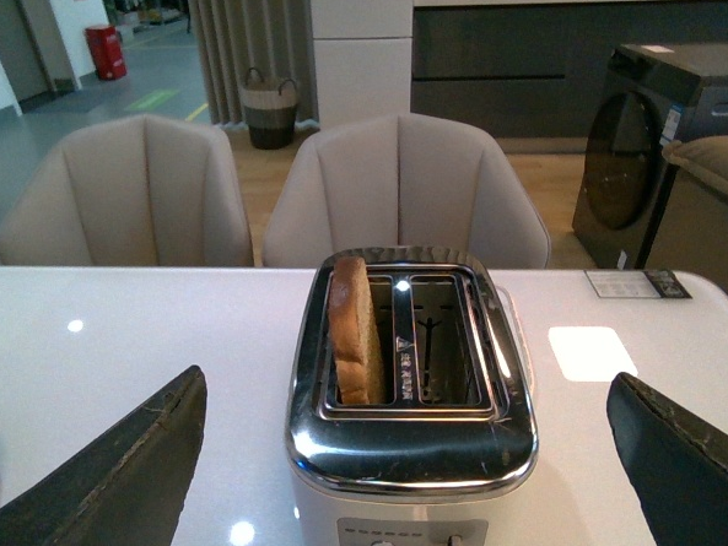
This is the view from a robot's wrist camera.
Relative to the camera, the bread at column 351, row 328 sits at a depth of 29.6 cm.
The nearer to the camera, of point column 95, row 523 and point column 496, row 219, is point column 95, row 523.
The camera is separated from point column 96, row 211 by 94.4 cm.
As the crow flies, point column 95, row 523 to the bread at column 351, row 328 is 23.3 cm.
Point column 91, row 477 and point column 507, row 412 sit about 25.3 cm from each other.
